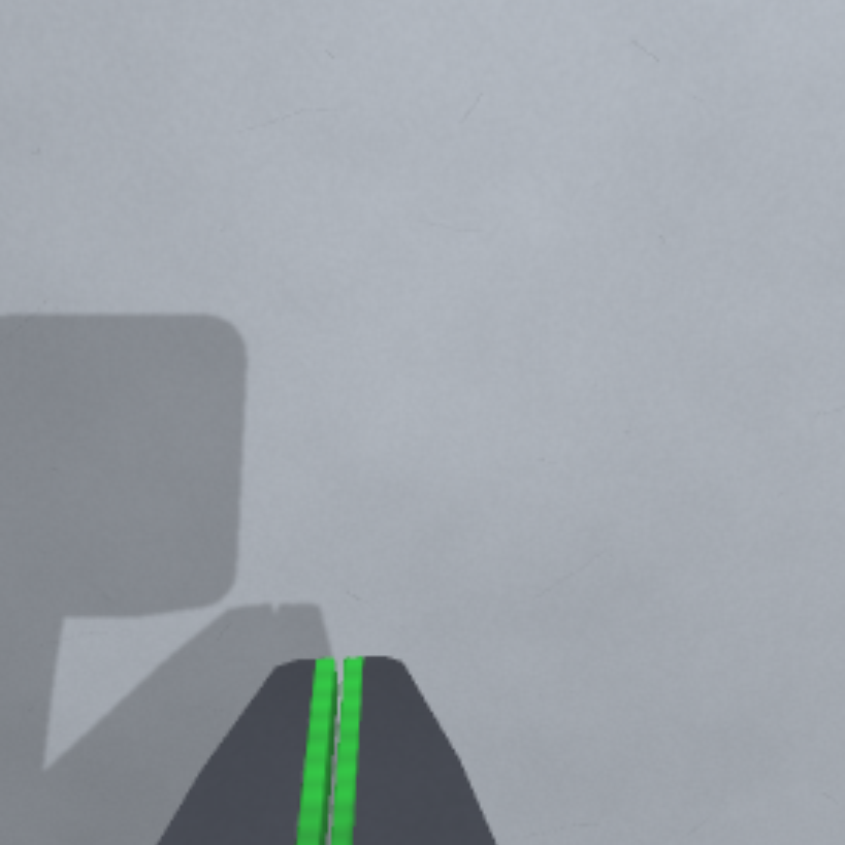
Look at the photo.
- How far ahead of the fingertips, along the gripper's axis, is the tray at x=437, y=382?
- Around 39 millimeters forward.
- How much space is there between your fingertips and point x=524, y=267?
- approx 52 millimeters
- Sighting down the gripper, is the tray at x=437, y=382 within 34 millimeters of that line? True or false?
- True
